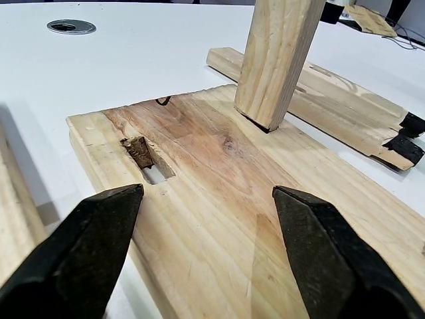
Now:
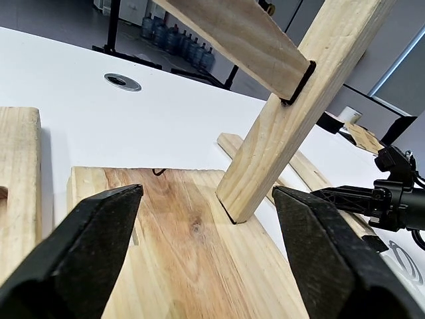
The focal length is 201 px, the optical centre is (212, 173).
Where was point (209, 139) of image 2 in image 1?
[198, 63]
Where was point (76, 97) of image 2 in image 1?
[23, 58]
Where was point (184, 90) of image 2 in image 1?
[147, 15]
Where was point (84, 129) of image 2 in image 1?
[46, 91]
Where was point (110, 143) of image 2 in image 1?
[83, 97]
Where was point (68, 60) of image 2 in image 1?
[1, 22]
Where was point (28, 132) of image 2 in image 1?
out of view
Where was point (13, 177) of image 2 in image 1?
out of view
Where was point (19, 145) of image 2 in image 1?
out of view
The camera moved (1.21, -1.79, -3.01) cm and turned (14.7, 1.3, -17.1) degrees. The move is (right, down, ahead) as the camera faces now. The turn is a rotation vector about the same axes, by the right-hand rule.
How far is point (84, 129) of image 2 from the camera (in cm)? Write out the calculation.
In image 1: (46, 91)
Lens distortion: small
With the camera's turn undone = (46, 91) rotated by (-14.7, -1.3, 17.1) degrees = (76, 104)
Shift in y = 104 − 129 = -25 px
Pixels from centre = 104 − 173 = -69 px
Depth = (focal length × move down − pixels from centre × move ahead) ÷ shift = (201 × (-1.79) − (-69) × (-3.01)) ÷ (-25) = (-359.79 − 207.69) ÷ (-25) = -567.48 ÷ (-25) = 22.7 cm
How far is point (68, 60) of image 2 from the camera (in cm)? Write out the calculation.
In image 1: (1, 22)
Lens distortion: too large to triangulate
Estimated depth ≈ 32.6 cm
